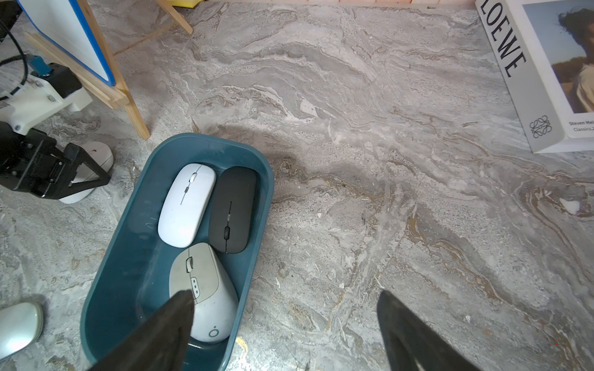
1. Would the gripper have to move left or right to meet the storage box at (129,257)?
left
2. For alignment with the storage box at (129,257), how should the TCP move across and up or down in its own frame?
left 19.1 centimetres and down 9.9 centimetres
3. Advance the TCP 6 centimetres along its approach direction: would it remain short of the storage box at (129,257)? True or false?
true
